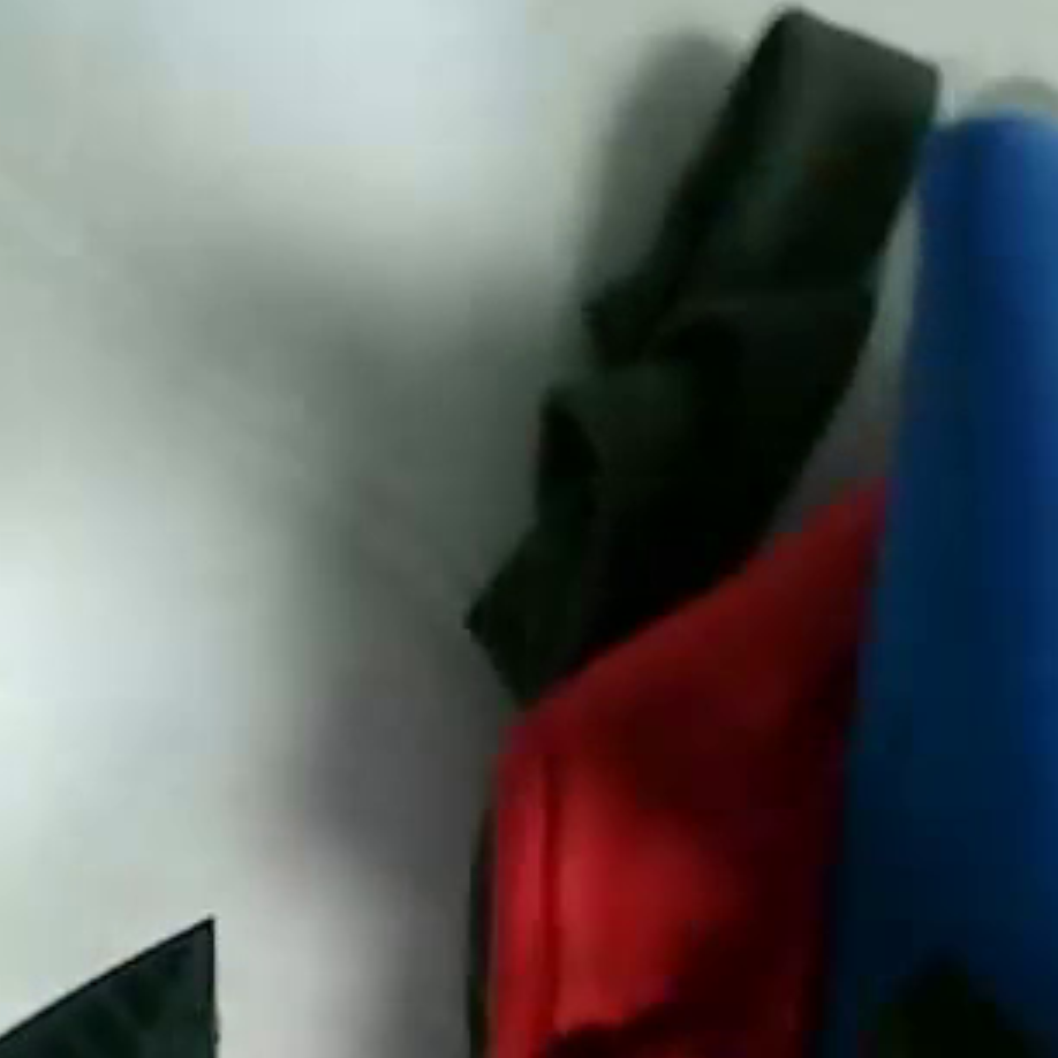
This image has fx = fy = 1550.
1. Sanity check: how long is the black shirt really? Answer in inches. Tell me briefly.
I make the black shirt about 3.0 inches.
